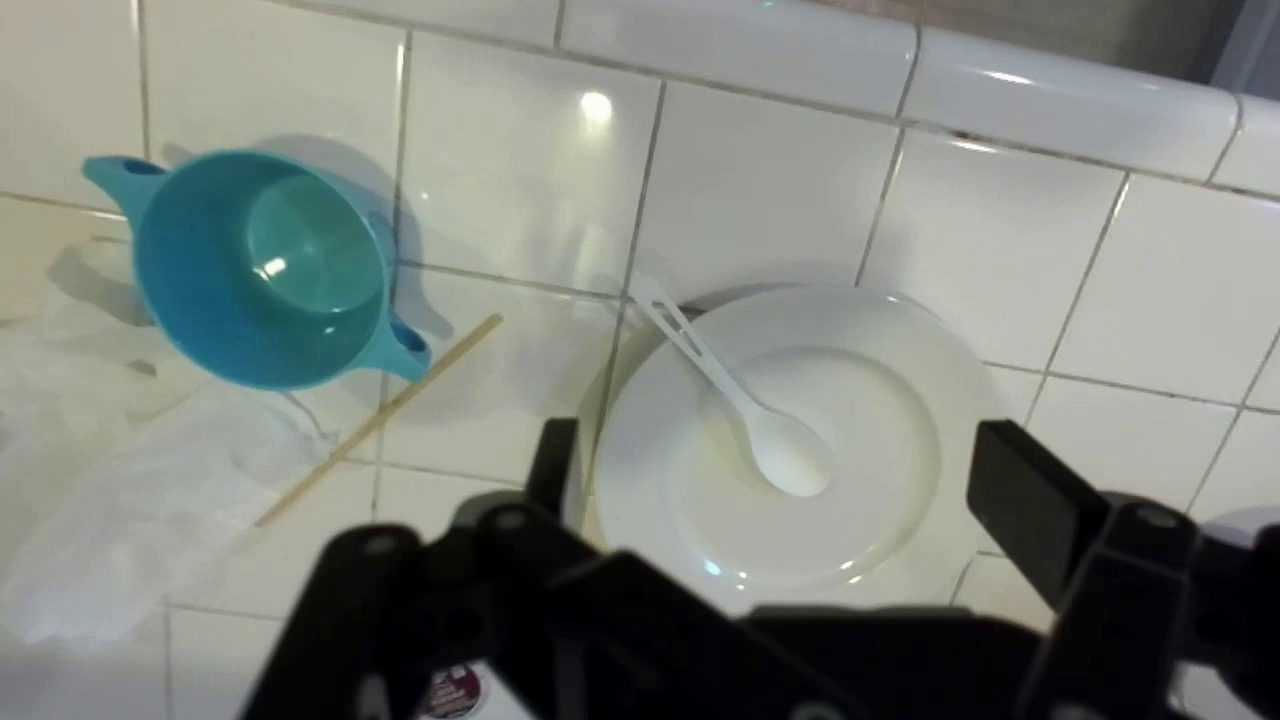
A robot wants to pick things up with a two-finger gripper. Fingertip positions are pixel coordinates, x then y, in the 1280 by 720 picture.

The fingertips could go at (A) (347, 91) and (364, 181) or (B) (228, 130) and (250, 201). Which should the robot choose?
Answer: B

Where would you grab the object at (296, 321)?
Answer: [[295, 304], [322, 406]]

